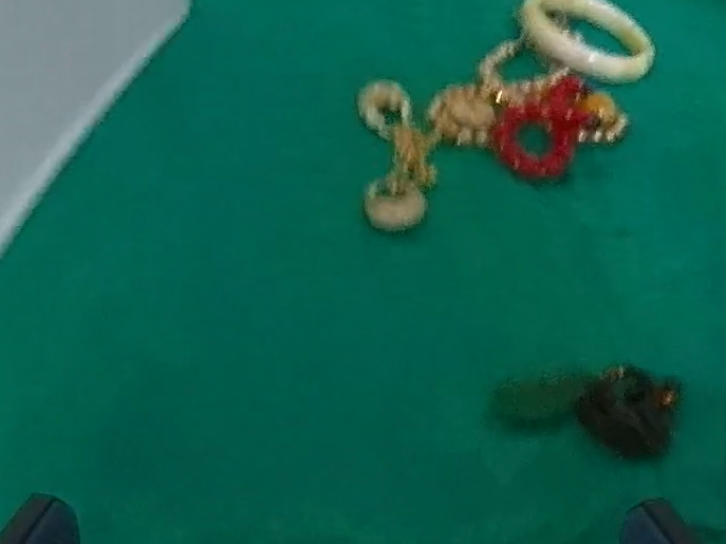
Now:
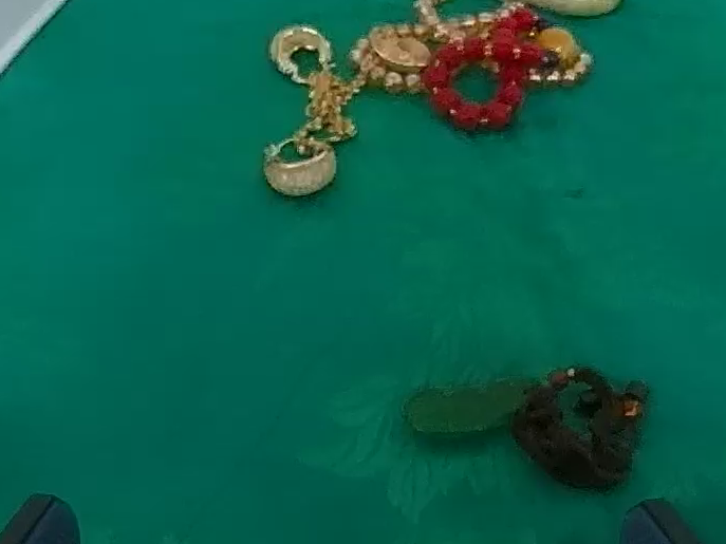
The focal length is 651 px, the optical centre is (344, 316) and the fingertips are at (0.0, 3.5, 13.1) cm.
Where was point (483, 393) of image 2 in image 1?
[553, 386]
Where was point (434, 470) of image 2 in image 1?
[518, 445]
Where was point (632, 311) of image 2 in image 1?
[666, 324]
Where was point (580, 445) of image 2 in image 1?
[633, 423]
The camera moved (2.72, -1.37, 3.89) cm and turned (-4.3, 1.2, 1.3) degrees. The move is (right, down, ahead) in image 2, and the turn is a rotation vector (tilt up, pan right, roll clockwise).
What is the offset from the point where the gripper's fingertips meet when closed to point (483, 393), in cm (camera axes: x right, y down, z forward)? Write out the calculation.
In image 1: (553, 386)
Lens distortion: small
Without the rotation = (553, 386) rotated by (4.3, -1.2, -1.3) degrees = (538, 332)
Shift in y = 332 - 393 = -61 px
Pixels from centre = 332 - 316 = 16 px
Depth = (focal length × move down - pixels from centre × move ahead) / shift = (651 × (-1.37) - 16 × 3.89) / (-61) = (-891.87 - 62.24) / (-61) = -954.11 / (-61) = 15.6 cm
Right of the camera = (x - centre x) × depth / focal length = (483 - 344) × 15.6 / 651 = 3.3 cm
Down from the camera = (y - centre y) × depth / focal length = (393 - 316) × 15.6 / 651 = 1.8 cm
Offset = (right, down, depth) - fingertips = (3.3, 1.8, 15.6) - (0.0, 3.5, 13.1) = (3.3, -1.7, 2.5) cm
Between the fingers? no
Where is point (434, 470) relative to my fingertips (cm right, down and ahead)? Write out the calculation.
In image 1: (518, 445)
Lens distortion: small
Without the rotation = (518, 445) rotated by (4.3, -1.2, -1.3) degrees = (504, 391)
Shift in y = 391 - 470 = -79 px
Pixels from centre = 391 - 316 = 75 px
Depth = (focal length × move down - pixels from centre × move ahead) / shift = (651 × (-1.37) - 75 × 3.89) / (-79) = (-891.87 - 291.75) / (-79) = -1183.62 / (-79) = 15.0 cm
Right of the camera = (x - centre x) × depth / focal length = (434 - 344) × 15.0 / 651 = 2.1 cm
Down from the camera = (y - centre y) × depth / focal length = (470 - 316) × 15.0 / 651 = 3.5 cm
Offset = (right, down, depth) - fingertips = (2.1, 3.5, 15.0) - (0.0, 3.5, 13.1) = (2.1, 0.0, 1.9) cm
Between the fingers? no
